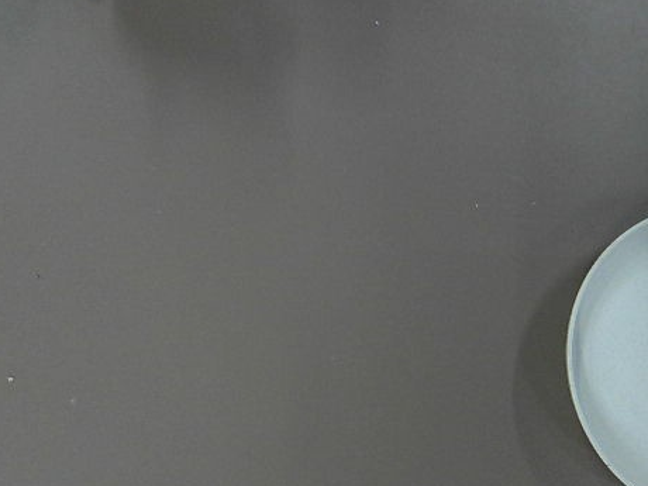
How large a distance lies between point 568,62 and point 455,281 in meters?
0.17

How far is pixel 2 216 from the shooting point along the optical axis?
1.274 feet

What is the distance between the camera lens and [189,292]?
1.304 feet

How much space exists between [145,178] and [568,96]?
285 mm

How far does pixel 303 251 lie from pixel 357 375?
0.08 metres

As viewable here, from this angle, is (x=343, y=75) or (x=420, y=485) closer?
(x=420, y=485)

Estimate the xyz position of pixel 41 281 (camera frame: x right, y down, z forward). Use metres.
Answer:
(-0.167, 0.023, 0.386)

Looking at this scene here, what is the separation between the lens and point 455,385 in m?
0.41

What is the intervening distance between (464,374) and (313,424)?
0.334ft

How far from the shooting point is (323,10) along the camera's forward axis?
433mm

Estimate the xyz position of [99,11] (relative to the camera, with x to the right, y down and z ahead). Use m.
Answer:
(-0.139, -0.142, 0.413)

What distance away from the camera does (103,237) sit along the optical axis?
0.40 meters

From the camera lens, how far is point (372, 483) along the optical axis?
0.40 m

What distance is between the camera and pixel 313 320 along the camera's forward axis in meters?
0.41

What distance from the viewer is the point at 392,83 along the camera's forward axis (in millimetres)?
434

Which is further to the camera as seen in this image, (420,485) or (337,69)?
(337,69)

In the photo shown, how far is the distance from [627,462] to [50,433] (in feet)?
1.17

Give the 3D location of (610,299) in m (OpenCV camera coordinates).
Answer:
(0.189, 0.037, 0.431)

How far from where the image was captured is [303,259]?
0.41 metres

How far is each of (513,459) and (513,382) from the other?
0.05 metres
